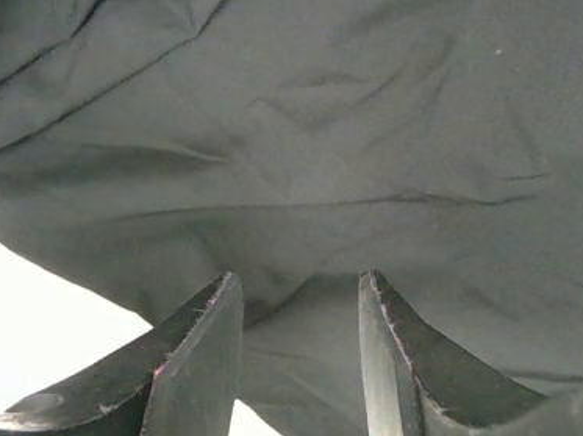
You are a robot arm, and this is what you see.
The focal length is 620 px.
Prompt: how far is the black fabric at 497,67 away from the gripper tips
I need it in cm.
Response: Looks like 12.8 centimeters.

